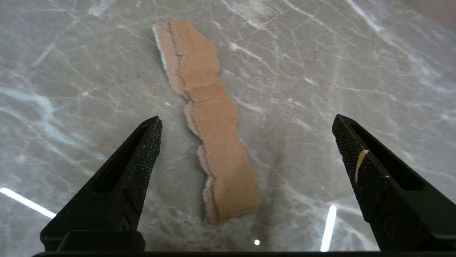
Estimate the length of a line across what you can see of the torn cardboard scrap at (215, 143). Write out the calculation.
Physical span ≈ 12.5 cm
Edge pixels: (180, 19), (236, 217)
Apparent span = √((236 - 180)² + (217 - 19)²) = 206 px
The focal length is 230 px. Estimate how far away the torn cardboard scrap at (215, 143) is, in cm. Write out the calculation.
Depth = focal length × physical span / apparent span = 230 × 12.5 / 206 = 14.0 cm
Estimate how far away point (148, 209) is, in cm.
10.8
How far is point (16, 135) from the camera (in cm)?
10.6
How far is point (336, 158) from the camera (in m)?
0.148
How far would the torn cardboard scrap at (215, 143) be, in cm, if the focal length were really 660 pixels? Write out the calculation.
Depth = focal length × physical span / apparent span = 660 × 12.5 / 206 = 40.0 cm
